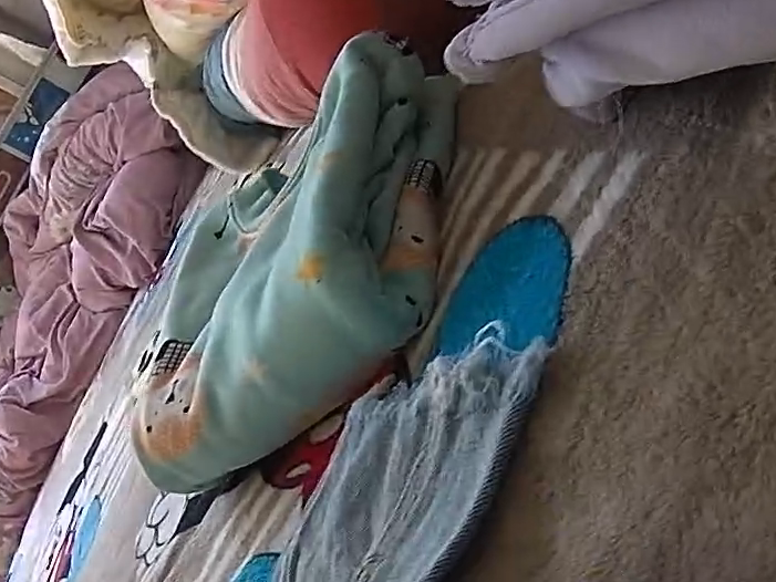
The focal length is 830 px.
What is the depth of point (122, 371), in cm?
101.4
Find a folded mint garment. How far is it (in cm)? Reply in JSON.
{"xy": [293, 282], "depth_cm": 26.0}
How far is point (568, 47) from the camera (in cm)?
19.5
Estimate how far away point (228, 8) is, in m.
0.58
